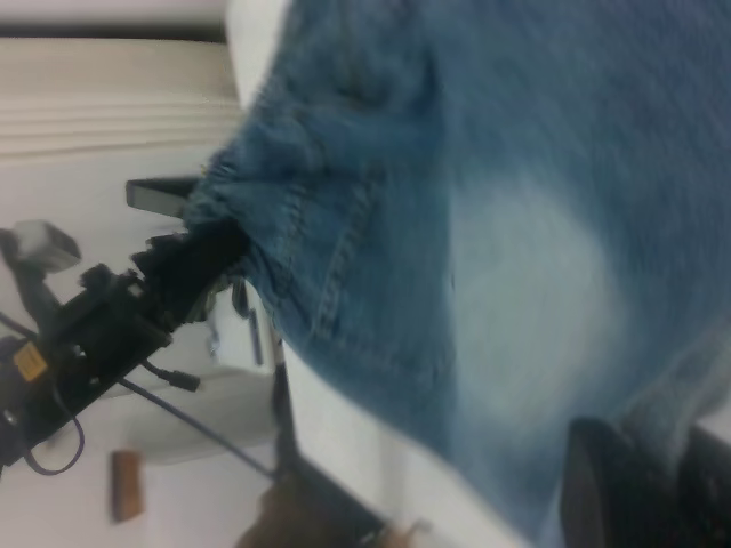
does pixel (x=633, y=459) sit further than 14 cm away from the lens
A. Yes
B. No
B
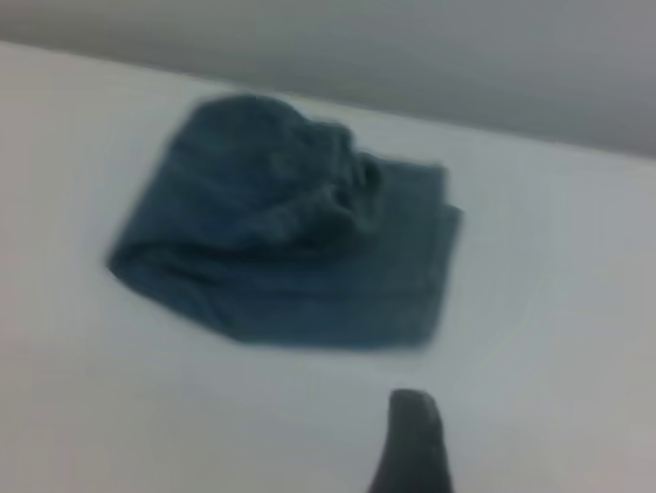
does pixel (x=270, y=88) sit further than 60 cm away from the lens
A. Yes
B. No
A
